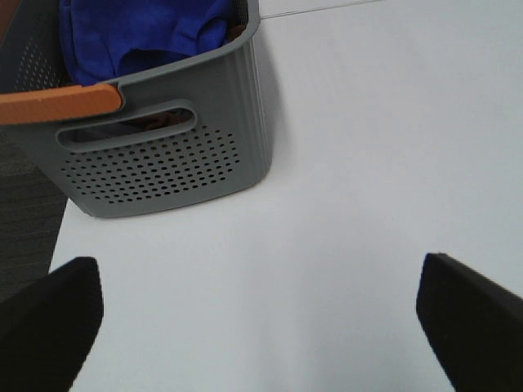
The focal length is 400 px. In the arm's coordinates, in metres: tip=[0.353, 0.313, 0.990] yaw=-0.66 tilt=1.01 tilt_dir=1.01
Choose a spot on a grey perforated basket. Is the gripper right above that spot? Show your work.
Grey perforated basket: pixel (163, 162)
Going straight down, the gripper lands: below the image
Gap right in the image ≈ -0.119 m
Gap up in the image ≈ 0.202 m
Image right, in the arm's axes = (cos(yaw), sin(yaw)) = (cos(-0.66), sin(-0.66)) = (0.790, -0.613)
Image up, in the arm's axes = (-sin(yaw), cos(yaw)) = (0.613, 0.790)
Move = gap right × image right + gap up × image up = -0.119 × (0.790, -0.613) + 0.202 × (0.613, 0.790) = (0.030, 0.233) m
Target = tip + move = (0.353, 0.313) + (0.030, 0.233) = (0.383, 0.546) m
Distance to move = √(0.030² + 0.233²) = 0.235 m
Lined up (within 0.02 m)? 0.235 ≥ 0.02, so no
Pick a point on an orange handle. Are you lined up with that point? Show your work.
Orange handle: pixel (57, 104)
Going straight down, the gripper lands: below the image
Gap right in the image ≈ -0.167 m
Gap up in the image ≈ 0.186 m
Image right, in the arm's axes = (cos(yaw), sin(yaw)) = (cos(-0.66), sin(-0.66)) = (0.790, -0.613)
Image up, in the arm's axes = (-sin(yaw), cos(yaw)) = (0.613, 0.790)
Move = gap right × image right + gap up × image up = -0.167 × (0.790, -0.613) + 0.186 × (0.613, 0.790) = (-0.018, 0.249) m
Target = tip + move = (0.353, 0.313) + (-0.018, 0.249) = (0.335, 0.562) m
Distance to move = √((-0.018)² + 0.249²) = 0.250 m
Lined up (within 0.02 m)? 0.250 ≥ 0.02, so no
